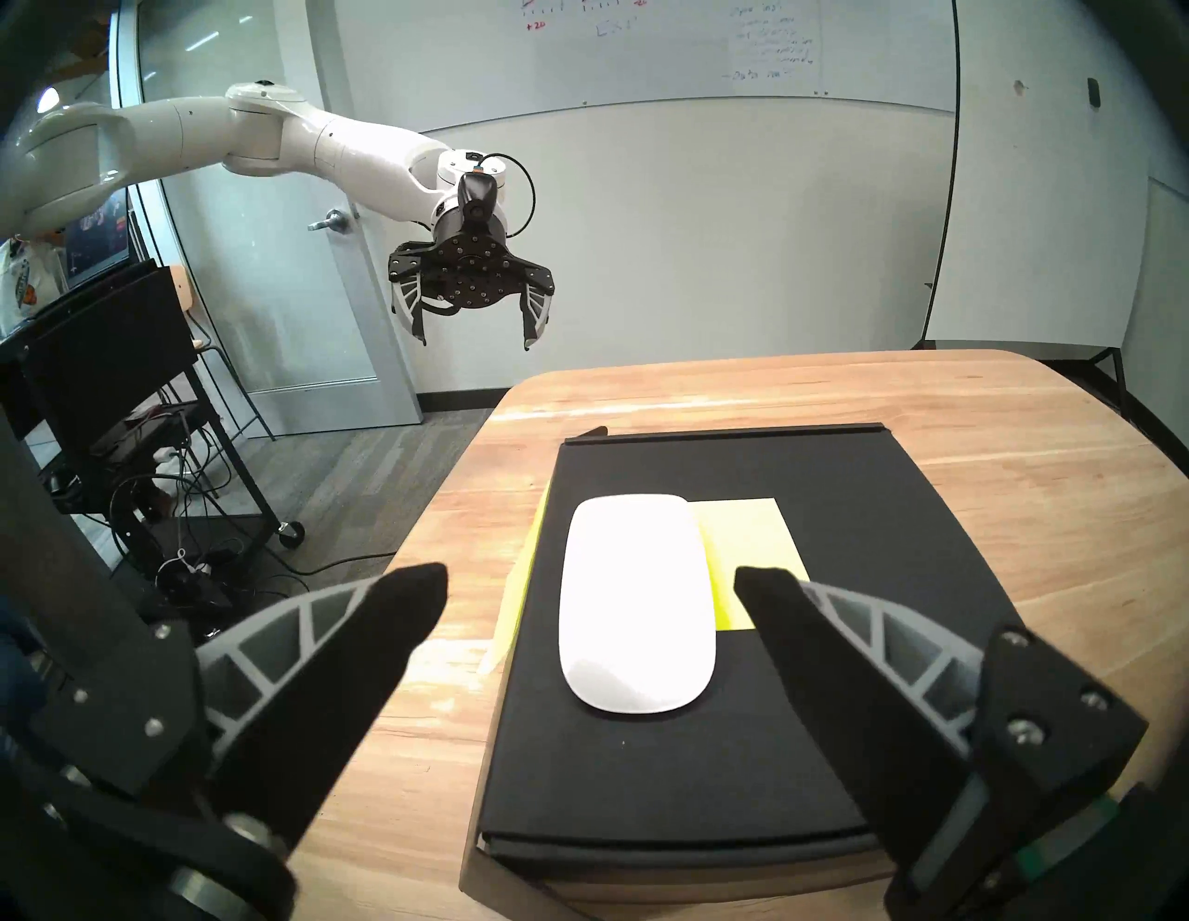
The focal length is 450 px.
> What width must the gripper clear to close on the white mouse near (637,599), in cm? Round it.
6 centimeters
